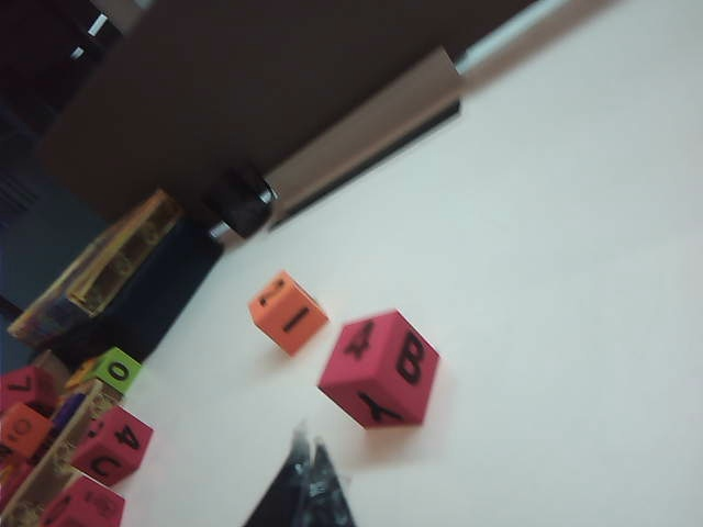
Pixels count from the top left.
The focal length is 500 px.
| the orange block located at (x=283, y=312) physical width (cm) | 6.5 |
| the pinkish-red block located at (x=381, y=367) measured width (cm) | 6.8 |
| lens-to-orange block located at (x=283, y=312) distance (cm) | 45.8 |
